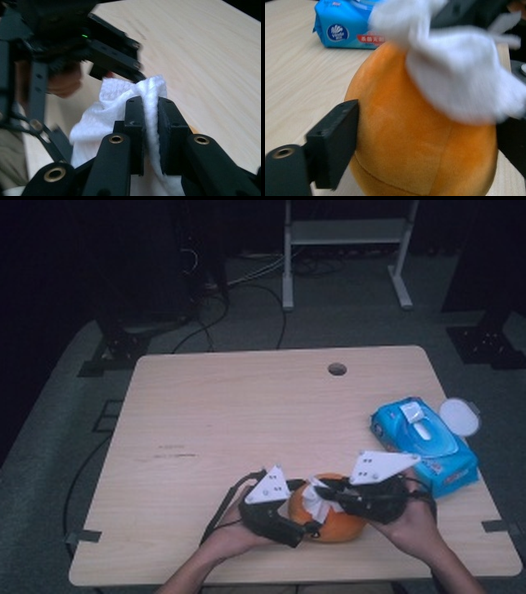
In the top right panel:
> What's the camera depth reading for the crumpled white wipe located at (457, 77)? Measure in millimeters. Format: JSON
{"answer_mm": 55}
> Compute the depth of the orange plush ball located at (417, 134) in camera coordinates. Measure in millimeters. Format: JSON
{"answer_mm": 69}
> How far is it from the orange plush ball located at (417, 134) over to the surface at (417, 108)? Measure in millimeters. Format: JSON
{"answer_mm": 10}
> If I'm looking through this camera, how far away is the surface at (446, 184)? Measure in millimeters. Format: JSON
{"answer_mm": 69}
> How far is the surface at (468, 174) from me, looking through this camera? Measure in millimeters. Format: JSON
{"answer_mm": 68}
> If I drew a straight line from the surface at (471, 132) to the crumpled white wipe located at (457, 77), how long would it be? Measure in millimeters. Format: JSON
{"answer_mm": 26}
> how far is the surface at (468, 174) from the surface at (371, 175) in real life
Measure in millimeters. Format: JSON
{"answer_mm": 42}
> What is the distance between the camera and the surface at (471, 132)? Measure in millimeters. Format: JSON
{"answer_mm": 67}
